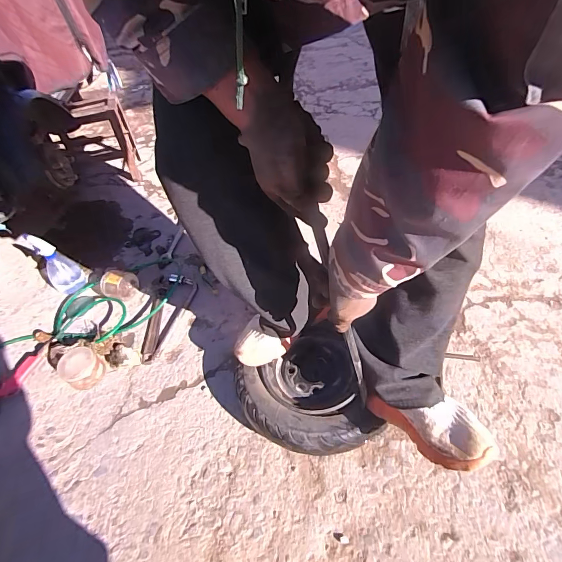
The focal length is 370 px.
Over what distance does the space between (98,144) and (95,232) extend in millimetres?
648

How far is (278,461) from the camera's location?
2.370ft

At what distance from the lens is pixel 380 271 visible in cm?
39.3

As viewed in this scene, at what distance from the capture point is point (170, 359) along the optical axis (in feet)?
3.012

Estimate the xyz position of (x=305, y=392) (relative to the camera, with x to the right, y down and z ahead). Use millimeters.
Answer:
(50, 230, 762)

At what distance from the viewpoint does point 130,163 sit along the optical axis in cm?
145.5

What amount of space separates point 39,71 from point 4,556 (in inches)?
60.44

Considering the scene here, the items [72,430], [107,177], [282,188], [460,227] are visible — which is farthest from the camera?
[107,177]

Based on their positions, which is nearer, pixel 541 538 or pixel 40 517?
pixel 541 538

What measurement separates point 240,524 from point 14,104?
1108 mm

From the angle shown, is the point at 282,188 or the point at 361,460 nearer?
the point at 282,188

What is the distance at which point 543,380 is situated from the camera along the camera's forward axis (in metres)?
0.763

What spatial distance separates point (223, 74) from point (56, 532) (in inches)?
32.35

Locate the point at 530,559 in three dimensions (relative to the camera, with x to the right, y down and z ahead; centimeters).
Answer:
(38.9, 43.3, 57.3)

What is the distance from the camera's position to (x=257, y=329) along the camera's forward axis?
0.777 meters

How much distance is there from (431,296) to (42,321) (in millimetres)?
1052

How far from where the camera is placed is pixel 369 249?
0.376 metres

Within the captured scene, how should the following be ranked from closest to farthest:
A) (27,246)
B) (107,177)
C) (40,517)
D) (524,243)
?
(40,517) → (524,243) → (27,246) → (107,177)

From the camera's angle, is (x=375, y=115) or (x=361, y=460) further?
(x=375, y=115)

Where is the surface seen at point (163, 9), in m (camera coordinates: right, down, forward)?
(-0.100, -0.232, 0.312)

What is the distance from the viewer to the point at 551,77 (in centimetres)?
18.5

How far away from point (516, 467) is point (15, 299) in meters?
1.356

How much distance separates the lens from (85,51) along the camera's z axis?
5.418 ft
